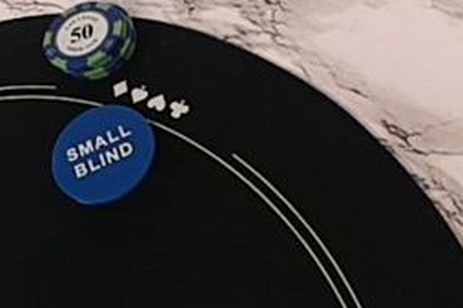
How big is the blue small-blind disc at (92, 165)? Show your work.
True span ≈ 4.8 cm
Edge pixels: (65, 193), (141, 117)
Apparent span = sqrt((141 - 65)^2 + (193 - 117)^2) = 107 px
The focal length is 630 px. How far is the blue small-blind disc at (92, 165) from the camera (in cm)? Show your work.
Distance = focal length * true span / apparent span = 630 * 4.8 / 107 = 28.3 cm
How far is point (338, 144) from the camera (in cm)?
25.6
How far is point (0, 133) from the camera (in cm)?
29.7
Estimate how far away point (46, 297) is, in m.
0.263
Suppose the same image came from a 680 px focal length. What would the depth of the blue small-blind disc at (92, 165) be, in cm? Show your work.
Distance = focal length * true span / apparent span = 680 * 4.8 / 107 = 30.5 cm
